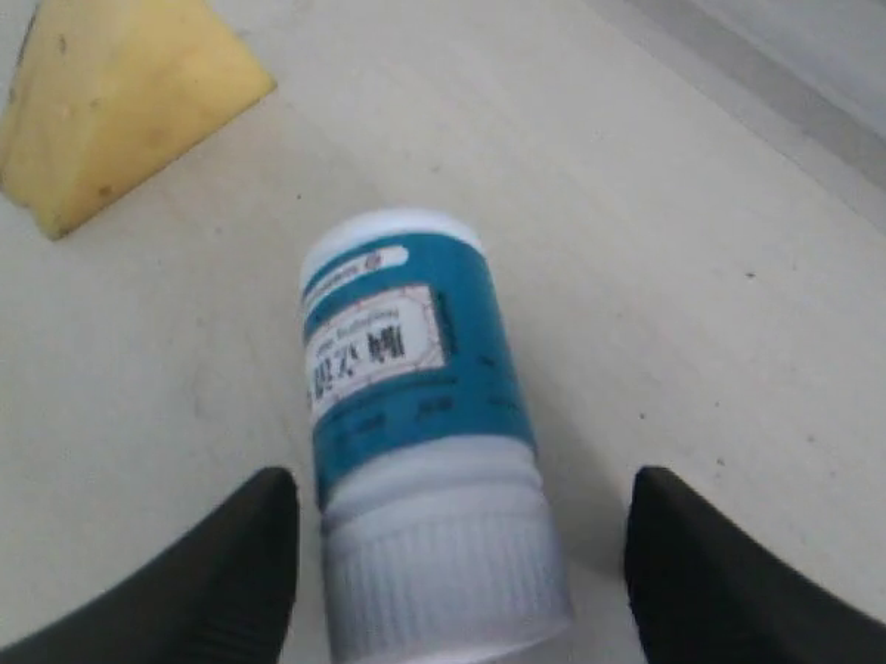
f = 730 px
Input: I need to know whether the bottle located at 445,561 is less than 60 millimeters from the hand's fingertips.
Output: Yes.
